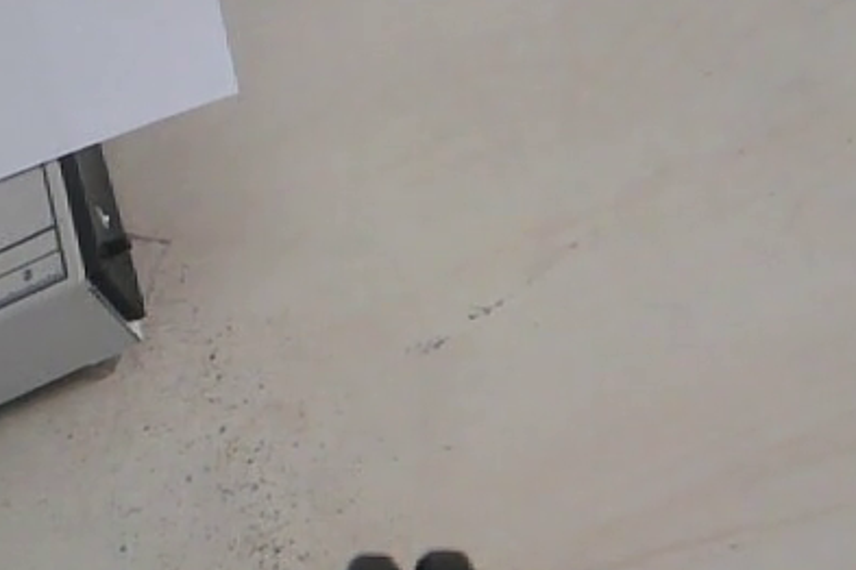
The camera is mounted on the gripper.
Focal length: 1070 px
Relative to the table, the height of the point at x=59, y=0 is 3.8 cm.
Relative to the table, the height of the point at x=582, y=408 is 0.0 cm.
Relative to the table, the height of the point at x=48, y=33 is 3.8 cm.
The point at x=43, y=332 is 2.7 cm above the table.
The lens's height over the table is 22.9 cm.
